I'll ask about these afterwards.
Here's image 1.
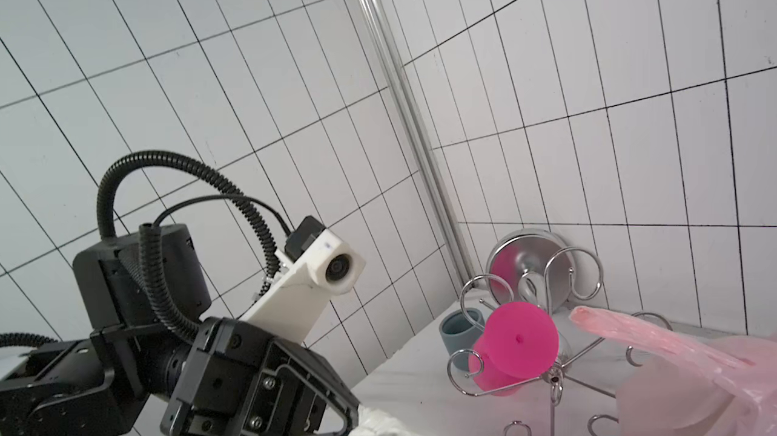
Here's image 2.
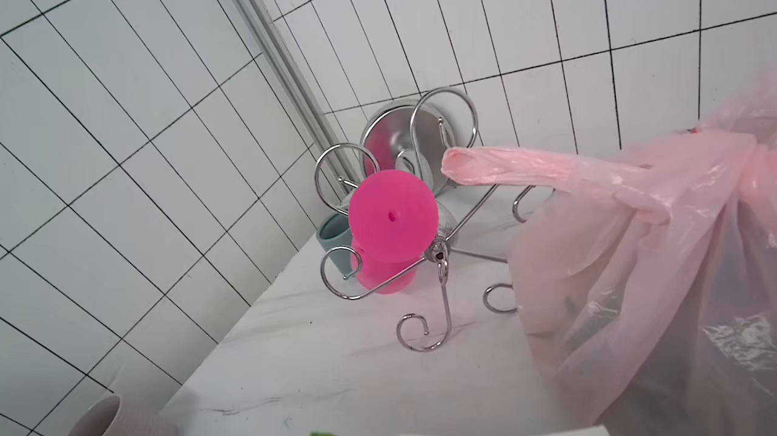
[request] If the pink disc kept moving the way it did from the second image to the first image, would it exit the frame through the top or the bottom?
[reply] the bottom
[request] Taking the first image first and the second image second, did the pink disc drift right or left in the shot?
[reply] left
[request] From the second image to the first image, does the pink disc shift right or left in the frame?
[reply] right
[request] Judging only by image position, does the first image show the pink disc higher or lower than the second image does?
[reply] lower
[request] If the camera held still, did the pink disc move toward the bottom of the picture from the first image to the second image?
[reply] no
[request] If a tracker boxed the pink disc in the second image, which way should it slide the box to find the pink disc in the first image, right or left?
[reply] right
